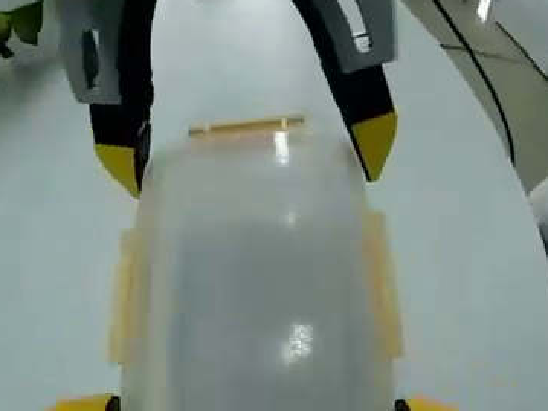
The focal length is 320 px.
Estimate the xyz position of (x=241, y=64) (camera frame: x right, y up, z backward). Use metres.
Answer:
(-0.032, 0.148, -0.315)

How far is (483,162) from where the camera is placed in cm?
23.3

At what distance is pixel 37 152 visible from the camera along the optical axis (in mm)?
292

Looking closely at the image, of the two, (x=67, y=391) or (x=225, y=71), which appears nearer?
(x=67, y=391)

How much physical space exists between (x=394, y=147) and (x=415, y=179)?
0.108 feet

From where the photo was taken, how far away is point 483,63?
153.9 centimetres

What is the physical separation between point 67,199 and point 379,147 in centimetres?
25.6

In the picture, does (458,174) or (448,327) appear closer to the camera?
(448,327)

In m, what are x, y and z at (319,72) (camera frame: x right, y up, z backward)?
(0.045, 0.132, -0.299)

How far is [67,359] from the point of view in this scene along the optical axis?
17.5 cm

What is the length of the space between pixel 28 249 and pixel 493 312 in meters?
0.373

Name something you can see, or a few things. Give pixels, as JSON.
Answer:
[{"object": "black cable", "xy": [448, 11]}]

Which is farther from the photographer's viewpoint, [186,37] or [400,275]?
[186,37]

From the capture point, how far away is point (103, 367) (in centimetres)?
17.2

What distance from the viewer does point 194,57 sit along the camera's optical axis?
1.098 feet

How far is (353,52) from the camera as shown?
10.4cm

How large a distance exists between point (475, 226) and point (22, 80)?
0.663 metres

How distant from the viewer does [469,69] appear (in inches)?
57.88
